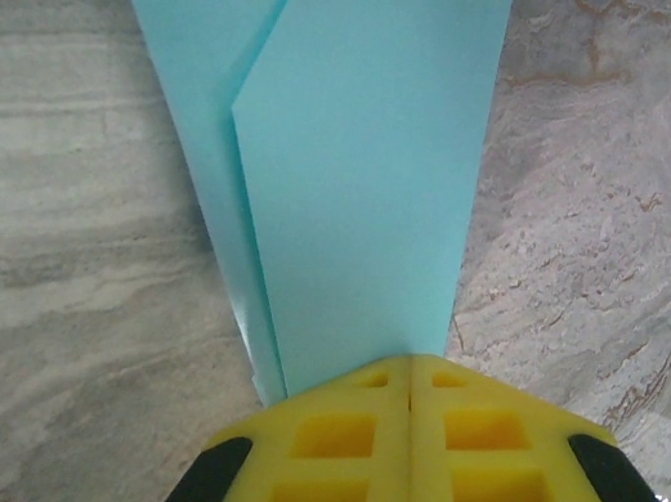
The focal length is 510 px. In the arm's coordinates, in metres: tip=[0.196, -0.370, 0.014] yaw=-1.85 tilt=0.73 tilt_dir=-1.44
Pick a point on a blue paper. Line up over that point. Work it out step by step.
Blue paper: at (361, 108)
Going straight down, the gripper lands at: (399, 380)
Error right in the picture ~ -0.008 m
Error up in the picture ~ 0.050 m
Picture right, in the arm's axes = (cos(yaw), sin(yaw)) = (cos(-1.85), sin(-1.85)) = (-0.276, -0.961)
Picture up, in the arm's axes = (-sin(yaw), cos(yaw)) = (0.961, -0.276)
Move = error right * picture right + error up * picture up = -0.008 * (-0.276, -0.961) + 0.050 * (0.961, -0.276) = (0.050, -0.006) m
Target = tip + move = (0.196, -0.370) + (0.050, -0.006) = (0.246, -0.376) m
Length of the move = sqrt(0.050**2 + (-0.006)**2) = 0.050 m
Lined up to begin with (within 0.02 m)? 0.050 >= 0.02, so no
